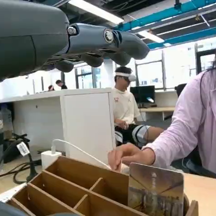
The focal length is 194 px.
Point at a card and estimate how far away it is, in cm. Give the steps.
Position in the image: (155, 189)
Edge pixels: (128, 188), (183, 191)
Size in the image = sqrt((183 - 128)^2 + (191 - 188)^2) = 55 px
True size: about 5.3 cm
Depth = focal length * true size / size in the image = 194 * 5.3 / 55 = 18.7 cm
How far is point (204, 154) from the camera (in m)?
0.647
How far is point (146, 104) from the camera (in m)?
2.914
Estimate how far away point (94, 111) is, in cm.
58.8
